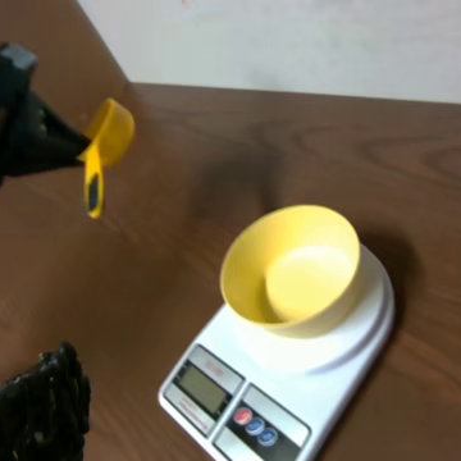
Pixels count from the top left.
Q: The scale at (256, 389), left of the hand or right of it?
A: With respect to the fingers, the scale at (256, 389) is located on the left.
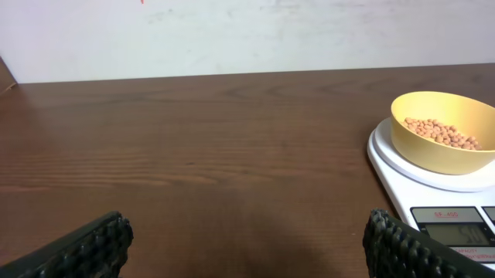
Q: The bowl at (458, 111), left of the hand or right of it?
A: With respect to the fingers, the bowl at (458, 111) is located on the right.
